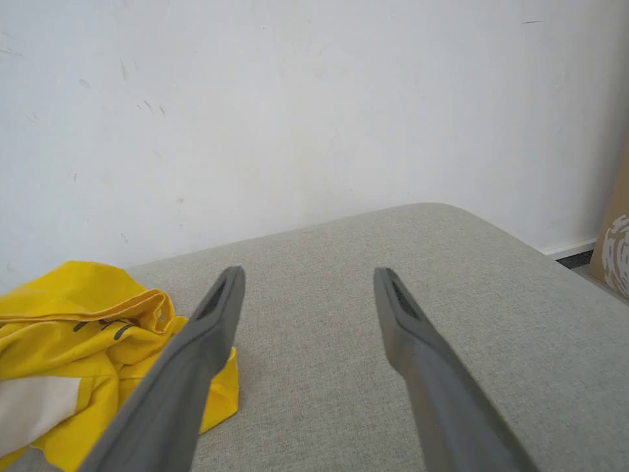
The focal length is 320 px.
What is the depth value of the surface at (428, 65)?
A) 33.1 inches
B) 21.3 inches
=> B
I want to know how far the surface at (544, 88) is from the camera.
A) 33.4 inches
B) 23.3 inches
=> B
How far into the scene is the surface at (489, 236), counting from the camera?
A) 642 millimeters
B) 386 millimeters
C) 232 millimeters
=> B
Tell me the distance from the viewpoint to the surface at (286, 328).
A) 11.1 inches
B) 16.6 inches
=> A
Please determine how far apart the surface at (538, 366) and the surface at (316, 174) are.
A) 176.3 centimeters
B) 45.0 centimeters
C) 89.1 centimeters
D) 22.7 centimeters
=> B
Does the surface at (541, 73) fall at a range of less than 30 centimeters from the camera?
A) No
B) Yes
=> A
